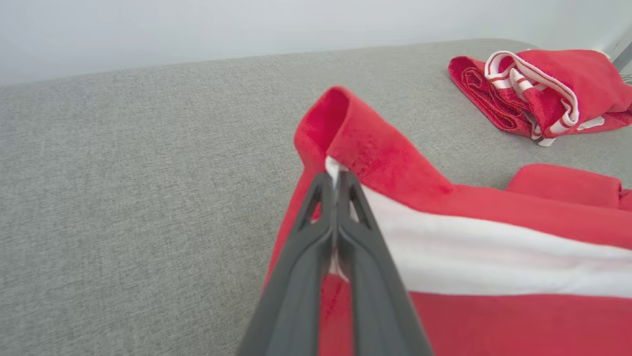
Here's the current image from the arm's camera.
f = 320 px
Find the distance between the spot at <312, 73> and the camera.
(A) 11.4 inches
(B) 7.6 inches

(A)

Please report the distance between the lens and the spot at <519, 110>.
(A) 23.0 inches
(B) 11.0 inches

(B)

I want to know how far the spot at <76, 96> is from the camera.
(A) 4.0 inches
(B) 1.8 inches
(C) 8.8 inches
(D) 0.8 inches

(C)

